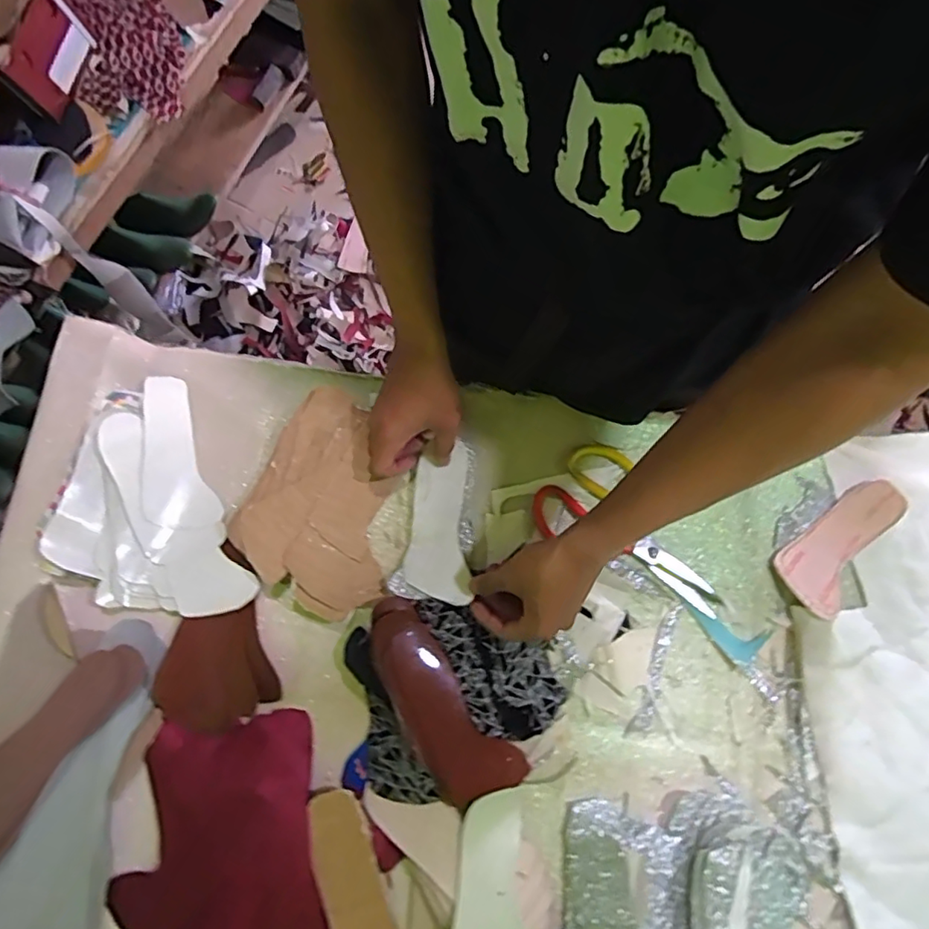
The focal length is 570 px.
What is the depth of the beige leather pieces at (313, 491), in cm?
58.1
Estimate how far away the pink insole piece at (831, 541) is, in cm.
58.6
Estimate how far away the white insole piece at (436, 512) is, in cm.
58.1
